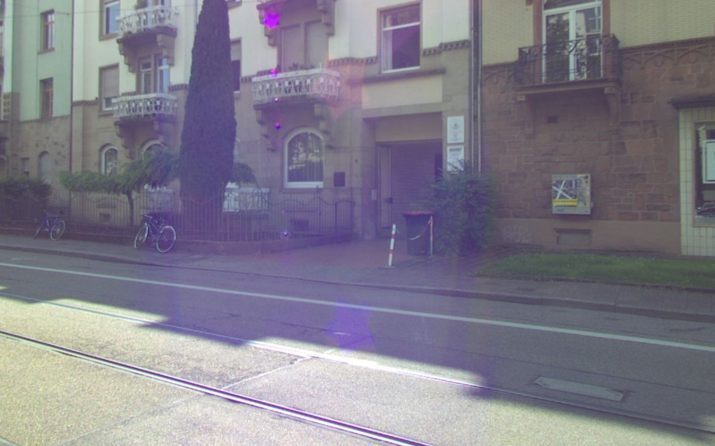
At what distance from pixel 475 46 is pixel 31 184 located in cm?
1998

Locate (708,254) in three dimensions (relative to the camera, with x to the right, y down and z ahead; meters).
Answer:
(8.03, 0.65, 15.53)

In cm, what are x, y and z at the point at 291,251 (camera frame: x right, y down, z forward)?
(-182, 76, 1664)

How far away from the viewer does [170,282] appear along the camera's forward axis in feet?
36.5

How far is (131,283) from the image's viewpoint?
35.1ft

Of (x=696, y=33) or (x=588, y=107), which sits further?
(x=588, y=107)

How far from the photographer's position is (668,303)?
9.70 meters

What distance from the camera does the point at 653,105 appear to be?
15954 mm

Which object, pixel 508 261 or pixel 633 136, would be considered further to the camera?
pixel 633 136

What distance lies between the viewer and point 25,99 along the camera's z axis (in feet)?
98.7

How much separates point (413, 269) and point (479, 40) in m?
8.14

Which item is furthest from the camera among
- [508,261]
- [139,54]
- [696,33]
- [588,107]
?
[139,54]

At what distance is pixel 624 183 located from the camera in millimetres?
16361

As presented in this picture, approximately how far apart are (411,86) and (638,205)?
22.5 feet

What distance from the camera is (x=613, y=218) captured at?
16472mm

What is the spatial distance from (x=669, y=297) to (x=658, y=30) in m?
8.44

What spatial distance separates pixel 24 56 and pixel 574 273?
29790 mm

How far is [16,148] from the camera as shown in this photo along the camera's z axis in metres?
30.4

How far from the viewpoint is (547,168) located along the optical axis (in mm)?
17209

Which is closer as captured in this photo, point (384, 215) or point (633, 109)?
point (633, 109)

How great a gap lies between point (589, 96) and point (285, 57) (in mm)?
9983

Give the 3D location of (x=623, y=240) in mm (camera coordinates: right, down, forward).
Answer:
(6531, 382, 16377)

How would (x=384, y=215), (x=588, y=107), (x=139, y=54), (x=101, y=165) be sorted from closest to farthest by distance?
(x=588, y=107) → (x=384, y=215) → (x=139, y=54) → (x=101, y=165)
